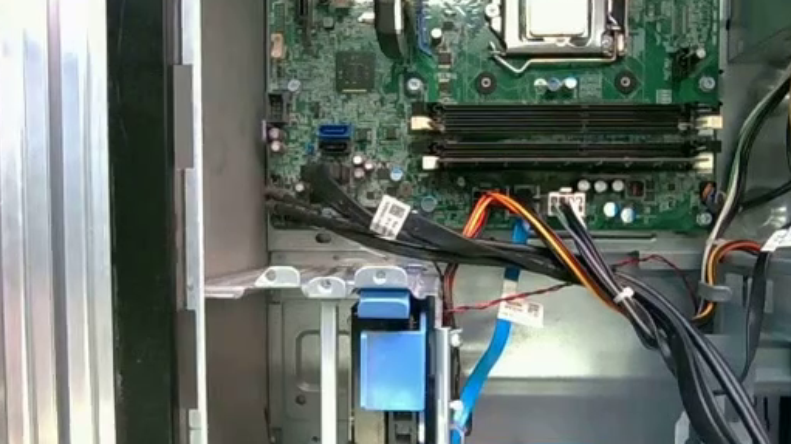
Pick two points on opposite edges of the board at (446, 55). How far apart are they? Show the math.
True size ≈ 24.0 cm
Edge pixels: (271, 55), (719, 55)
Size in pixels = 719 - 271 = 448 px
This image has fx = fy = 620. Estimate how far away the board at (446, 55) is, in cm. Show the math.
Depth = focal length · true size / size in pixels = 620 · 24.0 / 448 = 33.2 cm
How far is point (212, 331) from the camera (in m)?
0.271
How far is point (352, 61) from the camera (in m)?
0.334
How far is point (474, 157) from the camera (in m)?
0.321
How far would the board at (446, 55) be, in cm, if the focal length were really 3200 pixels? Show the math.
Depth = focal length · true size / size in pixels = 3200 · 24.0 / 448 = 171.4 cm
